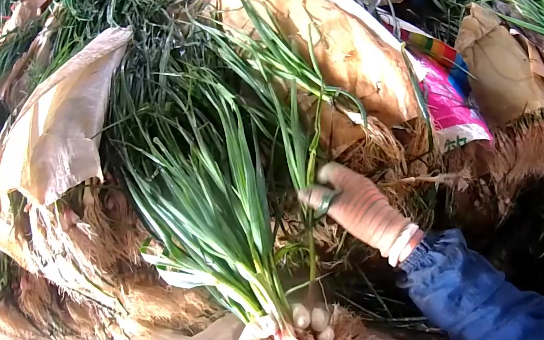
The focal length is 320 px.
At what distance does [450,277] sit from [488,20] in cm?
65.6

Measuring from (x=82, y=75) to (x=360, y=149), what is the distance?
1.823 ft

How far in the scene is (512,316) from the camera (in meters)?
0.239

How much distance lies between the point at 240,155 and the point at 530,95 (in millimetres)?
609

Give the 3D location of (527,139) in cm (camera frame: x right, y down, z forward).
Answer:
(54.3, -6.6, 52.9)

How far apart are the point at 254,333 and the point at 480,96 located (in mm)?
640

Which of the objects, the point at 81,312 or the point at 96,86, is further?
the point at 81,312

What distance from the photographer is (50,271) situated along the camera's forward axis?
0.476m

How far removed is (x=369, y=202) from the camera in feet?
1.119

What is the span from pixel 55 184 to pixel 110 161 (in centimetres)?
11.2

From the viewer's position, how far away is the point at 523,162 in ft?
1.804

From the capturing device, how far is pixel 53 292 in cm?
59.3

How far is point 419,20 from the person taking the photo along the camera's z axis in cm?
73.0

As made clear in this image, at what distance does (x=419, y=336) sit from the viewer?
0.544 metres

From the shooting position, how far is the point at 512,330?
221 millimetres

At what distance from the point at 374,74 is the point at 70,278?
2.049 ft

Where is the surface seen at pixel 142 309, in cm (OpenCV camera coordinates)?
(-24.2, 25.0, 51.4)

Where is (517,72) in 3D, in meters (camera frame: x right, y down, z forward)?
(0.529, -0.217, 0.531)

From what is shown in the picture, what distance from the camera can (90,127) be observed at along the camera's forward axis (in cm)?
50.8
